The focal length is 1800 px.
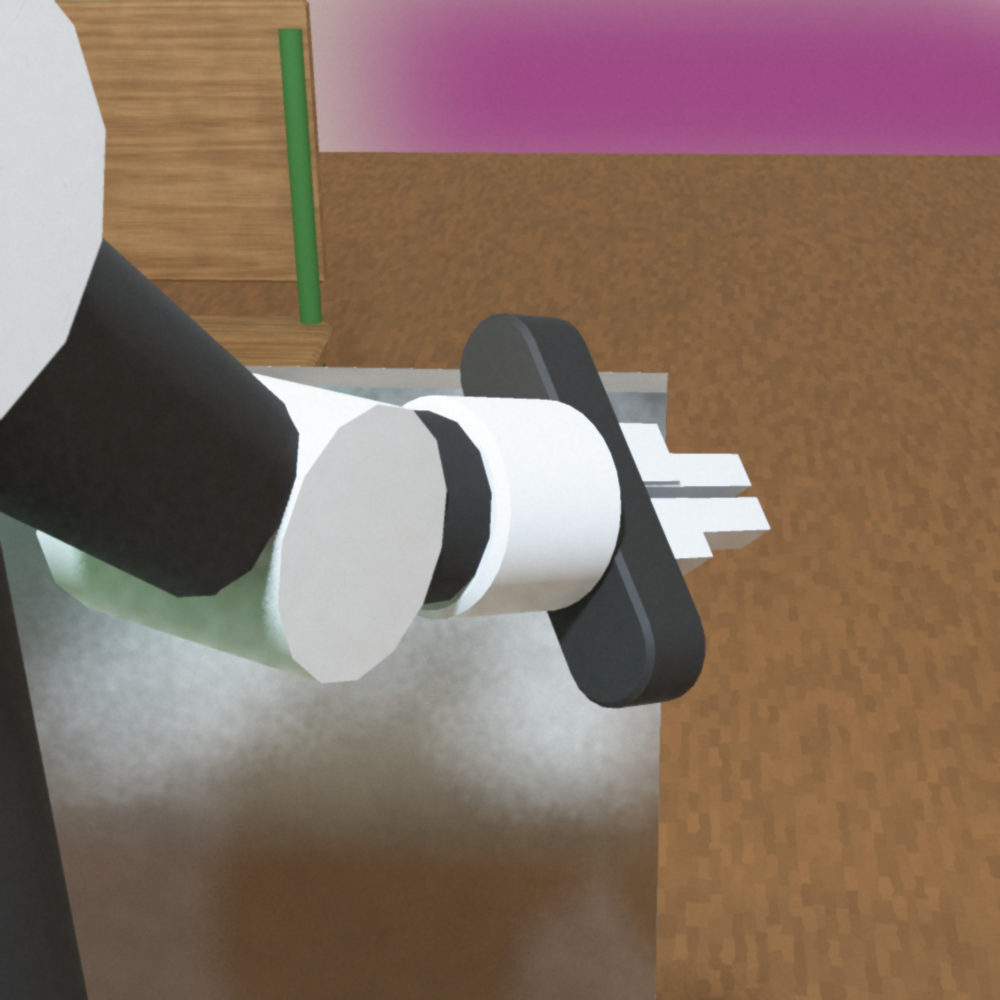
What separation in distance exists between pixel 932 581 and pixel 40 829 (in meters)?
2.326

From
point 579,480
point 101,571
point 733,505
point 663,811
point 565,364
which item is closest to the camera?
point 101,571

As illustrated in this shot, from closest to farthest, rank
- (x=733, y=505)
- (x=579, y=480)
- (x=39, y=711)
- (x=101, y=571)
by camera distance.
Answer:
(x=101, y=571)
(x=579, y=480)
(x=733, y=505)
(x=39, y=711)

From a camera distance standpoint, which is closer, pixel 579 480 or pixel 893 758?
pixel 579 480

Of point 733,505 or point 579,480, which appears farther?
point 733,505

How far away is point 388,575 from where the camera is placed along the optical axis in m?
0.515

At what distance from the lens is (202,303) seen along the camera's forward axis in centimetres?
370.2

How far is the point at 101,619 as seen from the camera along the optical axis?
75.2 cm

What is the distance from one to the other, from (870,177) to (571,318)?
1236 mm

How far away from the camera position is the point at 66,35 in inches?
11.05

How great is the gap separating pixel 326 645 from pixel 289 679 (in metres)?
0.266

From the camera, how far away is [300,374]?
0.707m

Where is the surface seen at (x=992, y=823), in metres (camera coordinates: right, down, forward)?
(0.558, 0.367, 2.038)

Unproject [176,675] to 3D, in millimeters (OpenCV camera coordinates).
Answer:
(-137, 74, 760)

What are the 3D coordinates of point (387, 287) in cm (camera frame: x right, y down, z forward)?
(-23.6, -44.5, 376.6)

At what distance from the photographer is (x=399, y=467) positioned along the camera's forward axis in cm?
50.8

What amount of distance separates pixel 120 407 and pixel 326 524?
4.84 inches

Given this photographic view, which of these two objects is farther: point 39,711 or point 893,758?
point 893,758

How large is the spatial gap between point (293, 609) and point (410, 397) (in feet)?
0.746

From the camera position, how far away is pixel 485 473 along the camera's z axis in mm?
551

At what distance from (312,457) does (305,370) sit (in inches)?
9.56

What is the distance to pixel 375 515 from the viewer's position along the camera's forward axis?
19.77 inches

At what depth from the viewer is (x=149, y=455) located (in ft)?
1.273
